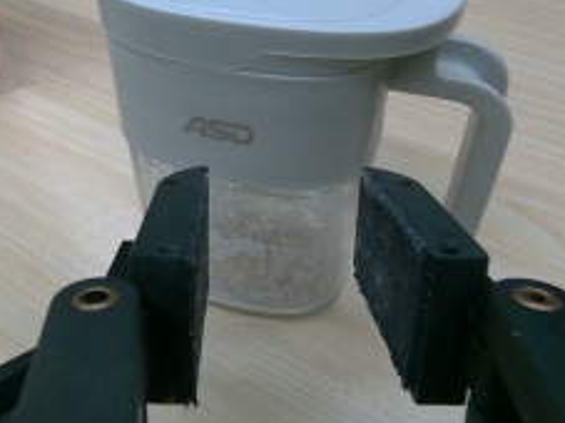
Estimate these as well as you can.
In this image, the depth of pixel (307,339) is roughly 188 millimeters.
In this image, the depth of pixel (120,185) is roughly 229 millimeters.
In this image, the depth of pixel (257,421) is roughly 169 millimeters.
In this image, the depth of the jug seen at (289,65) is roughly 115 millimeters.
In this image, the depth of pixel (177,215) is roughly 83 millimeters.
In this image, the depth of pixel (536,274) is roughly 212 millimeters.
